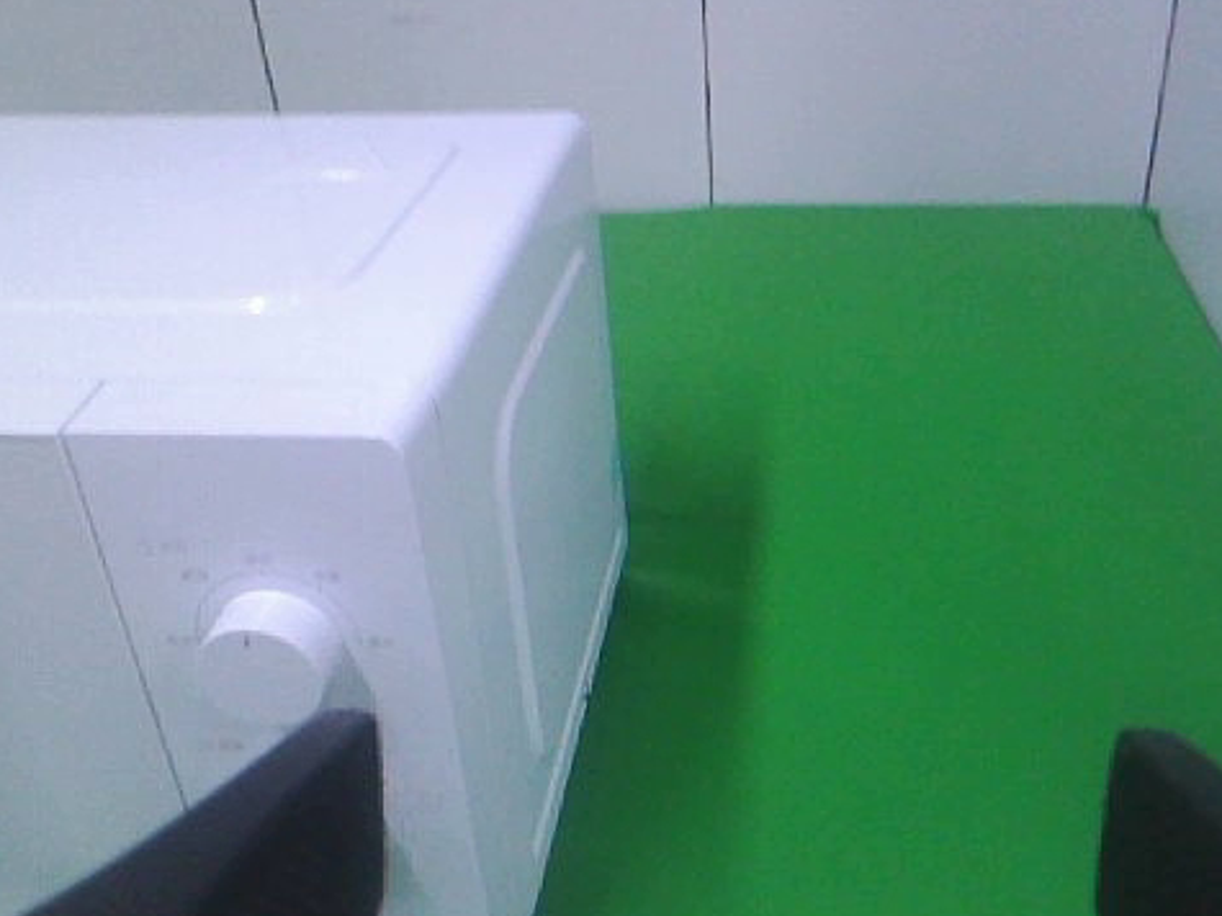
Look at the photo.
in the photo, does the round knob have to go down or up to get to the white microwave seen at x=276, y=464?
up
Does the round knob measure more than 6 cm in width?
nope
From the camera's viewpoint, does the green cloth seen at x=973, y=515 sit closer or farther than the white microwave seen at x=276, y=464?
farther
Horizontally, relative to the green cloth seen at x=973, y=515, is the white microwave seen at x=276, y=464 left or right in the picture?
left
